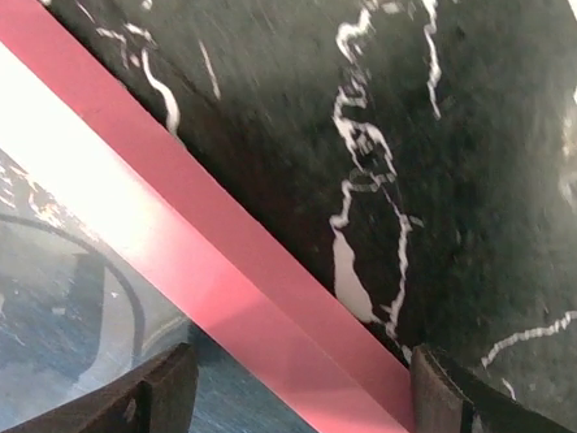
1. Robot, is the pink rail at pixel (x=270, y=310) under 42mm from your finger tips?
yes
